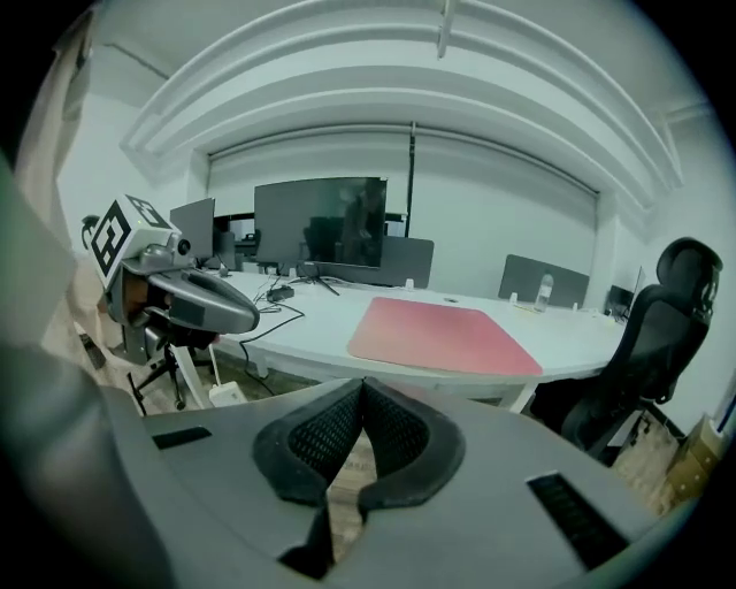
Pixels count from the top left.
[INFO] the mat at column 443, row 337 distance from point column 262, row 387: 123.4 centimetres
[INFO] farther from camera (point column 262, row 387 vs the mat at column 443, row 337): point column 262, row 387
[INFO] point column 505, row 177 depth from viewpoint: 87.1 centimetres
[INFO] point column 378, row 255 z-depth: 67.5 centimetres
